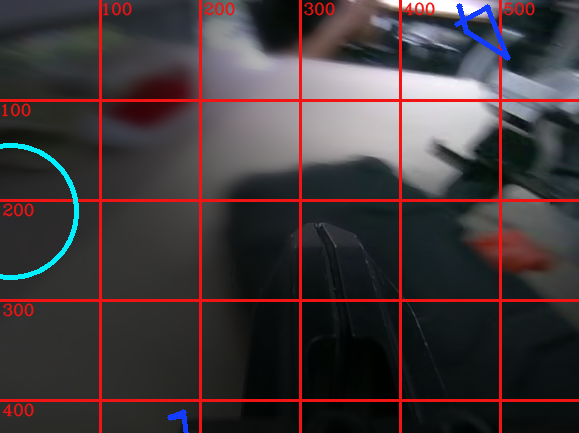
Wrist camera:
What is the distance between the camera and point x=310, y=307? approx. 2.4 inches
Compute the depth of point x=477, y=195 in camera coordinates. approx. 10.7 inches
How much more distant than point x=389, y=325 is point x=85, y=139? approx. 11.0 inches
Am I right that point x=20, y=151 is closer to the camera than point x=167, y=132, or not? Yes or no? yes
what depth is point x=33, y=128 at approx. 12.4 inches
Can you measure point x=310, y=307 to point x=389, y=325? approx. 0.6 inches
